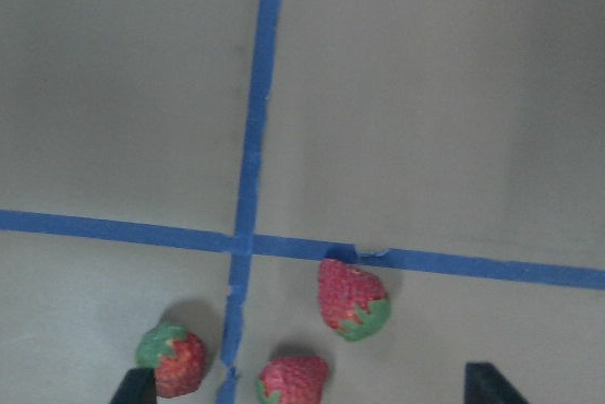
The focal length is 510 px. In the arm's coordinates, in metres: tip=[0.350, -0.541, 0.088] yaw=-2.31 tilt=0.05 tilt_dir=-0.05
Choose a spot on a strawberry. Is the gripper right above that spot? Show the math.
Strawberry: pixel (352, 297)
Spot straight below the gripper: (300, 301)
Gap right in the picture ≈ 0.022 m
Gap up in the picture ≈ 0.010 m
Picture right, in the arm's axes = (cos(yaw), sin(yaw)) = (cos(-2.31), sin(-2.31)) = (-0.674, -0.739)
Picture up, in the arm's axes = (-sin(yaw), cos(yaw)) = (0.739, -0.674)
Move = gap right × picture right + gap up × picture up = 0.022 × (-0.674, -0.739) + 0.010 × (0.739, -0.674) = (-0.007, -0.023) m
Target = tip + move = (0.350, -0.541) + (-0.007, -0.023) = (0.343, -0.564) m
Distance to move = √((-0.007)² + (-0.023)²) = 0.024 m
Lined up (within 0.02 m)? 0.024 ≥ 0.02, so no
